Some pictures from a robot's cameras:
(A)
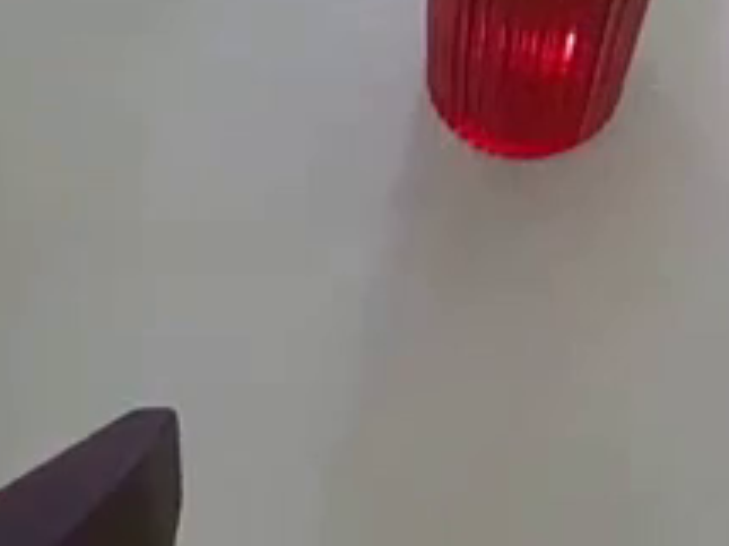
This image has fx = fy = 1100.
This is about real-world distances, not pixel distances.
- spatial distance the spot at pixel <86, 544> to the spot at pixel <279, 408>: 8.4 inches
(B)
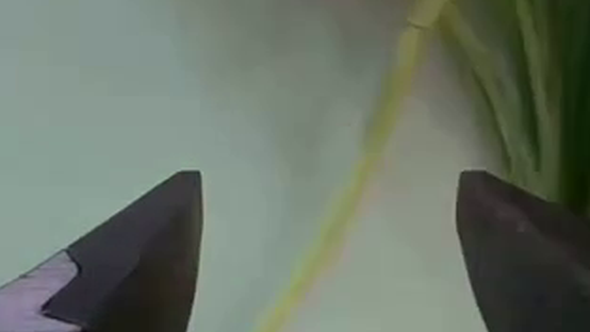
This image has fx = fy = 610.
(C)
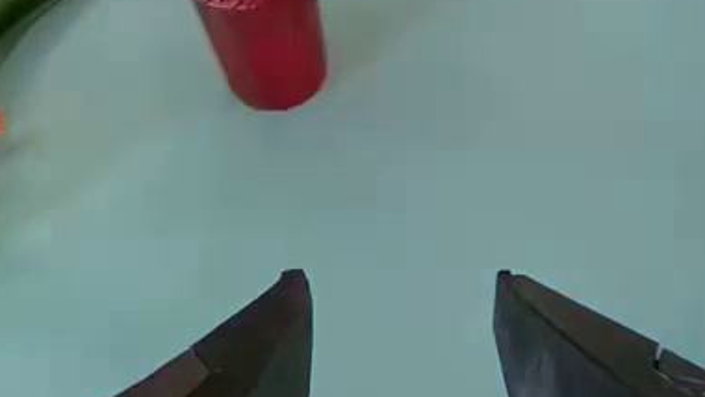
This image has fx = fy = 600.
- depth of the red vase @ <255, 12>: 10.4 inches
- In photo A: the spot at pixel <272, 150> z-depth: 12.9 inches
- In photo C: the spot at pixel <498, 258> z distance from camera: 11.5 inches
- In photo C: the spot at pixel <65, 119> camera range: 13.4 inches
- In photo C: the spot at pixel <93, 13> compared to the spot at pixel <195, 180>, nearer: the spot at pixel <195, 180>
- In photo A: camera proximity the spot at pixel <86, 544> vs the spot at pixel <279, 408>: the spot at pixel <86, 544>
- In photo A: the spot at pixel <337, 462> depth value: 11.3 inches
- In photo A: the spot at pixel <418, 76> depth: 13.3 inches
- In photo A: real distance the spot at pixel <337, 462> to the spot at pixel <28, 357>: 3.5 inches
